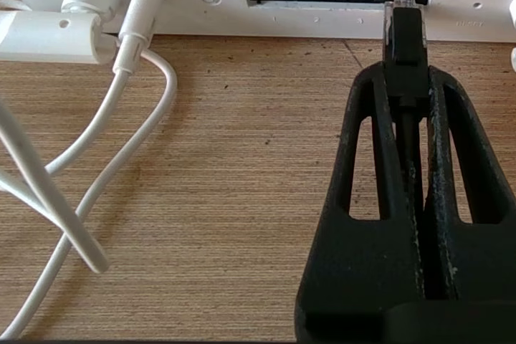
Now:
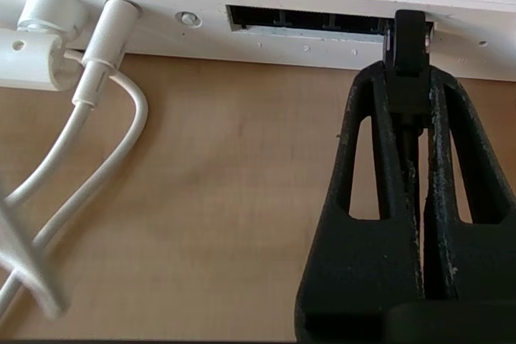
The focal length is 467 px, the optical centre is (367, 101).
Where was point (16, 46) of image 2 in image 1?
[62, 24]
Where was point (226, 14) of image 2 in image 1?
out of view
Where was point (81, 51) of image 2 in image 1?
[116, 31]
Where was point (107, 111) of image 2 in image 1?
[141, 85]
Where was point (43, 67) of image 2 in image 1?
[86, 42]
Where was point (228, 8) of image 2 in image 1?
out of view
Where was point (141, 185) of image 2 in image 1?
[174, 148]
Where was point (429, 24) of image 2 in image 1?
out of view
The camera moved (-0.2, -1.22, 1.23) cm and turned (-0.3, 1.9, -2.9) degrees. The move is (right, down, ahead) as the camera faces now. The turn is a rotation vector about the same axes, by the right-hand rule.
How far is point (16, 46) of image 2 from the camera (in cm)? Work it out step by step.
Match in image 1: (62, 24)
Lens distortion: too large to triangulate
Depth ≈ 10.8 cm
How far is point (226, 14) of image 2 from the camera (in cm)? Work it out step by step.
Match in image 1: out of view, so can't triangulate
Depth ≈ 12.2 cm
